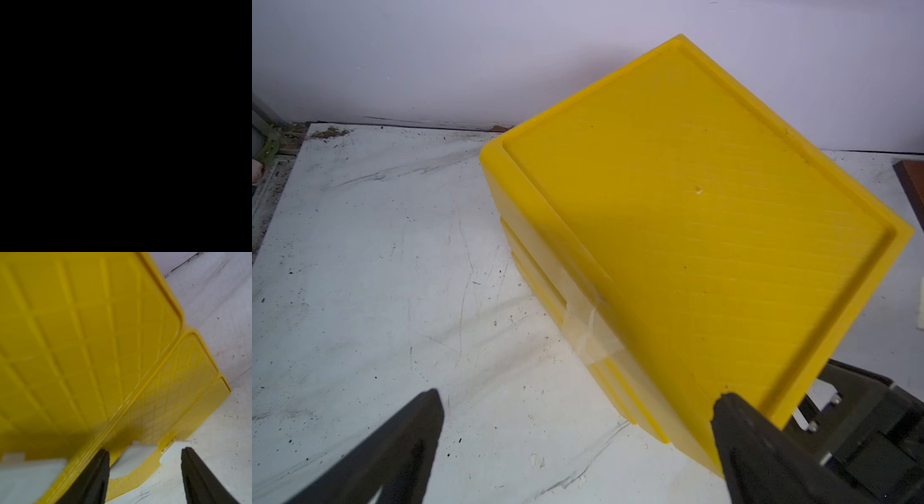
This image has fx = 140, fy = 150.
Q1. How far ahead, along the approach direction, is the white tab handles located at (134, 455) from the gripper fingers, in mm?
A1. 7 mm

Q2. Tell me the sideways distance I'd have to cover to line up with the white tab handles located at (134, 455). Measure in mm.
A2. 7 mm to the left

